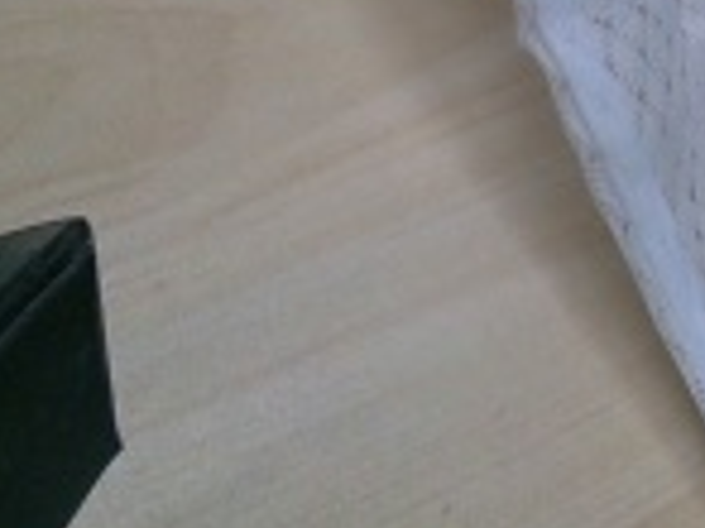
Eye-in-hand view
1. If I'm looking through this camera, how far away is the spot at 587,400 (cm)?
I'd estimate 17.0 centimetres.
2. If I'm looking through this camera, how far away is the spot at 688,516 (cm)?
I'd estimate 16.6 centimetres.
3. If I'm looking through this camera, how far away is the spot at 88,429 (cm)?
I'd estimate 9.6 centimetres.
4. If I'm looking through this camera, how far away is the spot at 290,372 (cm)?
I'd estimate 16.3 centimetres.
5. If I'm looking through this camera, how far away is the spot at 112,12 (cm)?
I'd estimate 18.0 centimetres.
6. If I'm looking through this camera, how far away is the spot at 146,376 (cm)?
I'd estimate 15.9 centimetres.
